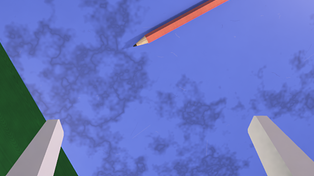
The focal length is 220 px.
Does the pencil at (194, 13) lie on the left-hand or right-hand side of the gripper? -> right
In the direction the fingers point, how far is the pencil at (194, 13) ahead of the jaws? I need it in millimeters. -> about 153 mm
